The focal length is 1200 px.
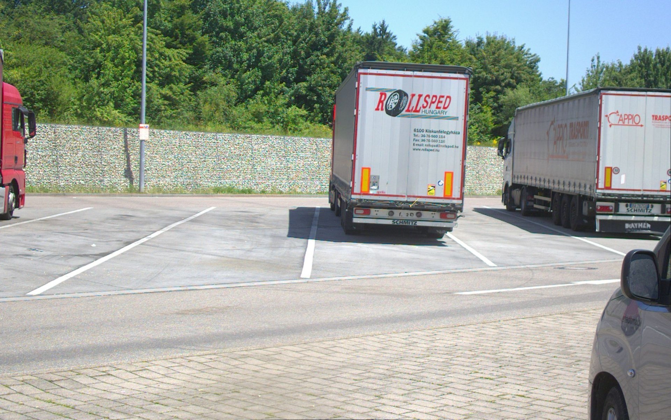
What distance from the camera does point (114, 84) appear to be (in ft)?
169

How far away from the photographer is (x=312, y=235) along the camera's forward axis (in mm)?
28094

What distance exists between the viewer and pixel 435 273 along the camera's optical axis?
20.4 meters

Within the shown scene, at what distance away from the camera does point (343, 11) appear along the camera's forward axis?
61.5 meters

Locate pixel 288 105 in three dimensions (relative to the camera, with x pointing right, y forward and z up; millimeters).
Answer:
(-2130, 57621, 4788)

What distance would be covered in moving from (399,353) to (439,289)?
24.8 ft

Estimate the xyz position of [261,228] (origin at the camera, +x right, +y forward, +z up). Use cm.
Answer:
(-178, 2987, -56)

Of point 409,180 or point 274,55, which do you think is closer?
point 409,180

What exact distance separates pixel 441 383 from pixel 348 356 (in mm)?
1295

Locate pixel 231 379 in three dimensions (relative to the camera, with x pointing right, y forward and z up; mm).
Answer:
(-715, 8416, -1208)

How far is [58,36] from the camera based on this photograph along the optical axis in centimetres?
5227

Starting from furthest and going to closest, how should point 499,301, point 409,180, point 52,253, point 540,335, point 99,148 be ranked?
point 99,148
point 409,180
point 52,253
point 499,301
point 540,335

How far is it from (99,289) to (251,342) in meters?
5.85

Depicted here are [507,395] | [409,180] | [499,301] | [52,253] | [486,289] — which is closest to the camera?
[507,395]

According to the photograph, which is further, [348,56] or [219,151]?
[348,56]

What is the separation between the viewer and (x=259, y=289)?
1697 cm

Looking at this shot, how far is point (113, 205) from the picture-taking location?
3805 cm

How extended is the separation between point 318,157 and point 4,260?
119ft

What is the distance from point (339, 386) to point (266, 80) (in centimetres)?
4944

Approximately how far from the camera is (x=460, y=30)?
70265mm

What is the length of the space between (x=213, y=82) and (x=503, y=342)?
4671cm

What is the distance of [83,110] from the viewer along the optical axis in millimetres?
48693

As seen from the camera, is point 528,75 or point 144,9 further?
point 528,75
